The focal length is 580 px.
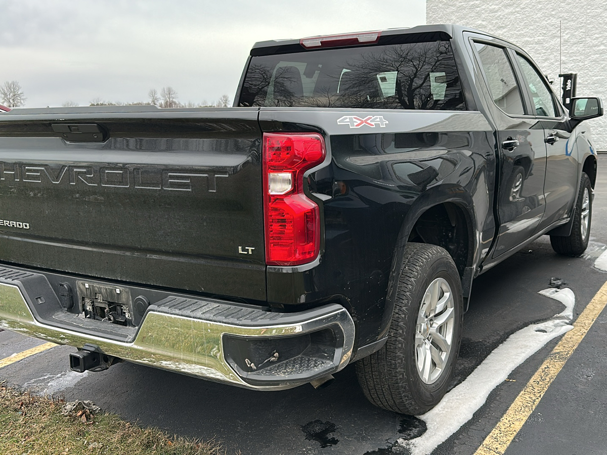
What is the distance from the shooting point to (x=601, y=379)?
3.15m

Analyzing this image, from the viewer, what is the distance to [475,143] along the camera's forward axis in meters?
3.14

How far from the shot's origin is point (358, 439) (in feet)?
8.78

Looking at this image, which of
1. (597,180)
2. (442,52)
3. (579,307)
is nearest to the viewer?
(442,52)

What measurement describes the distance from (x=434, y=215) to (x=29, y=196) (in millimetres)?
2021

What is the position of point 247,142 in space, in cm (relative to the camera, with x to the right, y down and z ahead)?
(-20, -30, 209)

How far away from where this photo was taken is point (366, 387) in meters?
2.68

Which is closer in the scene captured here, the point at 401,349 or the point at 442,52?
the point at 401,349

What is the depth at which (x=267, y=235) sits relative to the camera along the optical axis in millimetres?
2089

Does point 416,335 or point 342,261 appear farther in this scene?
point 416,335

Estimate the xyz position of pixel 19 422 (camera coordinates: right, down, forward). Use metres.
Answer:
(-1.40, 0.96, 2.92)

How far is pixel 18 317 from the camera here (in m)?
2.71

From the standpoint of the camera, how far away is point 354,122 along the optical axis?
89.6 inches

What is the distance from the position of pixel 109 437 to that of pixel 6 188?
1.27 metres

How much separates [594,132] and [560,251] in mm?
18423

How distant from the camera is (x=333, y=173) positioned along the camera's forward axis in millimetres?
2140

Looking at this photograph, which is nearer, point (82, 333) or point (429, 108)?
point (82, 333)

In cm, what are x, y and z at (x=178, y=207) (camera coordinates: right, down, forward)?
(-48, -8, 226)

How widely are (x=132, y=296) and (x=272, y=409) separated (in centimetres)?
102

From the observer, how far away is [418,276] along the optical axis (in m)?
2.62

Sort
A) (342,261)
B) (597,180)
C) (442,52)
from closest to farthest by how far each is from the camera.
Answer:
1. (342,261)
2. (442,52)
3. (597,180)

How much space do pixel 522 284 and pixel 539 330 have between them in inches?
43.0

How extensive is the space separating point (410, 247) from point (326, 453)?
1.02 metres
